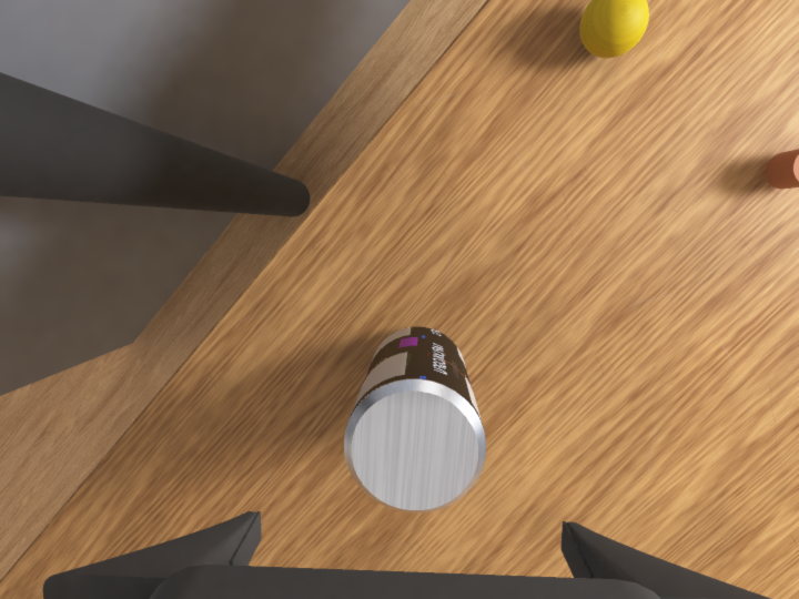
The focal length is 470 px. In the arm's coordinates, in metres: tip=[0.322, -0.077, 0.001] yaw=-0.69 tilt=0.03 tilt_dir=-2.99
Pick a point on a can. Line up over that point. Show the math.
Can: at (415, 425)
Spot straight below the gripper: (415, 421)
Error right in the image: about 0.000 m
Error up in the image: about -0.001 m
Image right, in the arm's axes = (cos(yaw), sin(yaw)) = (cos(-0.69), sin(-0.69)) = (0.771, -0.637)
Image up, in the arm's axes = (-sin(yaw), cos(yaw)) = (0.637, 0.771)
Move = error right * image right + error up * image up = 0.000 * (0.771, -0.637) + (-0.001) * (0.637, 0.771) = (-0.001, -0.001) m
Goal = tip + move = (0.322, -0.077) + (-0.001, -0.001) = (0.321, -0.078) m
Distance to move = sqrt((-0.001)^2 + (-0.001)^2) = 0.001 m
Lined up before the move (within 0.02 m)? 0.001 < 0.02, so yes
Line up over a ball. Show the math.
Ball: at (613, 26)
Spot straight below the gripper: (415, 421)
Error right in the image: about 0.106 m
Error up in the image: about 0.199 m
Image right, in the arm's axes = (cos(yaw), sin(yaw)) = (cos(-0.69), sin(-0.69)) = (0.771, -0.637)
Image up, in the arm's axes = (-sin(yaw), cos(yaw)) = (0.637, 0.771)
Move = error right * image right + error up * image up = 0.106 * (0.771, -0.637) + 0.199 * (0.637, 0.771) = (0.208, 0.086) m
Goal = tip + move = (0.322, -0.077) + (0.208, 0.086) = (0.530, 0.009) m
Distance to move = sqrt(0.208^2 + 0.086^2) = 0.225 m
Lined up before the move (within 0.02 m)? 0.225 >= 0.02, so no
